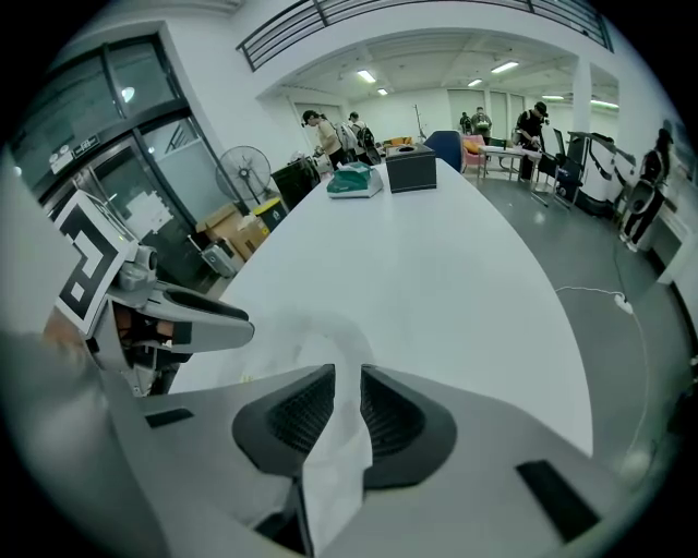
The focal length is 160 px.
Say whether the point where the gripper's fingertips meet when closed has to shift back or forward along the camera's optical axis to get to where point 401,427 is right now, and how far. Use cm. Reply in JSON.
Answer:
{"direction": "back", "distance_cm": 4.4}

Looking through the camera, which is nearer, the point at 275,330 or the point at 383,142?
the point at 275,330

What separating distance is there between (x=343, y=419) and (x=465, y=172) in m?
3.861

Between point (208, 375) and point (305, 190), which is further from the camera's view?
point (305, 190)

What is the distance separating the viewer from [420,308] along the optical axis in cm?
17.5

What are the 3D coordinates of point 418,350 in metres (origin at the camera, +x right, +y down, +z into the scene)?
(0.067, 0.065, 0.147)

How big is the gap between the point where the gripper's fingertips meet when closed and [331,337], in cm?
8.0

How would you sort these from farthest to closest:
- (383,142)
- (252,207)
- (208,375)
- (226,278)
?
(383,142), (252,207), (226,278), (208,375)

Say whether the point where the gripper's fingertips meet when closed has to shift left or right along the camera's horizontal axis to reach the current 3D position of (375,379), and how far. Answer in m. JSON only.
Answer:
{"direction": "right", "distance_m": 0.022}

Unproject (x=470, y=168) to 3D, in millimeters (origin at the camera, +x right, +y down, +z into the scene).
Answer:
(2441, -2335, 2470)

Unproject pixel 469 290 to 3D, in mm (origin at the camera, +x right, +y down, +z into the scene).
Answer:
(141, 8, 169)

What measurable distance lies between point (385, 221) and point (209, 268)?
2.548m

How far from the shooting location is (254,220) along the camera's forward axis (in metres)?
1.731

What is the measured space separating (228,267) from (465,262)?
2077 millimetres

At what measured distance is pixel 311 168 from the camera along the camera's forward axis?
2.398 m

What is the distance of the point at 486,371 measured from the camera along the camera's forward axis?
0.111 meters

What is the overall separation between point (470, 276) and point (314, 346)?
0.690 feet

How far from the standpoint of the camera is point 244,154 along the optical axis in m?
1.799

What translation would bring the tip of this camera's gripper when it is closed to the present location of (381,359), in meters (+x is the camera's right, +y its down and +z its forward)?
(0.038, 0.021, 0.046)

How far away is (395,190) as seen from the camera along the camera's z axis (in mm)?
393

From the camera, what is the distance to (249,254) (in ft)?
5.793

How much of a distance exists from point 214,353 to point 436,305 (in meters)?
0.345

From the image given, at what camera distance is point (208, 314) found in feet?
0.371

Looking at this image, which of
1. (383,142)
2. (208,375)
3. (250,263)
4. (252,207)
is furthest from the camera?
(383,142)

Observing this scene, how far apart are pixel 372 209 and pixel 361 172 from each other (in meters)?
0.140

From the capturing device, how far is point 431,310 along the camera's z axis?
0.170m

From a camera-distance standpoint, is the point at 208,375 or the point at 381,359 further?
the point at 208,375
